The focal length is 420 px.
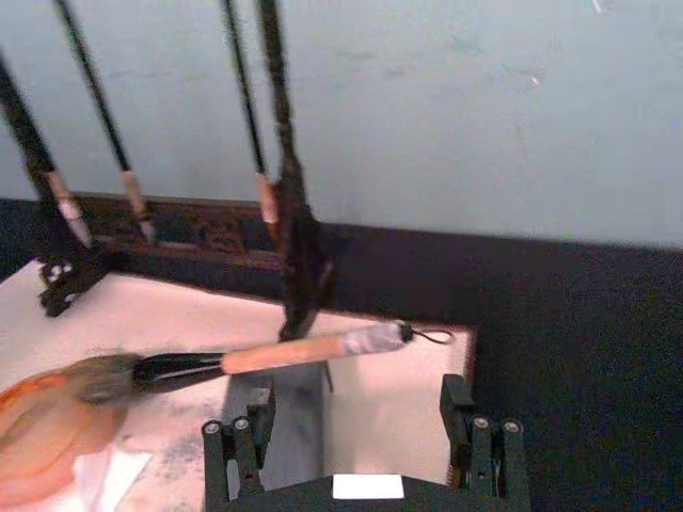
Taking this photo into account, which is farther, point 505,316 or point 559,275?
point 559,275

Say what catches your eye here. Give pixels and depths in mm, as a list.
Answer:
- brush (289, 353): 232 mm

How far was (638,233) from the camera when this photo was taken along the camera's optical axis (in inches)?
15.76

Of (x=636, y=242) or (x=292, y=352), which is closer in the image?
(x=292, y=352)

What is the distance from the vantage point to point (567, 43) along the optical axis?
337 mm

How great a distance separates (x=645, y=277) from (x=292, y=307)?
0.303 m

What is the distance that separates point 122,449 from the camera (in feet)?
0.912

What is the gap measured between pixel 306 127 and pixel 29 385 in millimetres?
340

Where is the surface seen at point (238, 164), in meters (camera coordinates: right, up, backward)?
(-0.123, 0.112, -0.512)

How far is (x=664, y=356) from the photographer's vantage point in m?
0.293

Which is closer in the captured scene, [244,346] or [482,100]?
[244,346]

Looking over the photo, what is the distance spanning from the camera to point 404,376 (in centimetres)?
30.2

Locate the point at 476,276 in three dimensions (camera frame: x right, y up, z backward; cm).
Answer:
(12.8, -1.9, -39.0)

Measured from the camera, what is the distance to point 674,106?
0.337m

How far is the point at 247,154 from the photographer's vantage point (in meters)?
0.500

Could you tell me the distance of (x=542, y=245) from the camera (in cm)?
41.5

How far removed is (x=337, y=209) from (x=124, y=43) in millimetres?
305

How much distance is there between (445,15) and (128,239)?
0.345 m
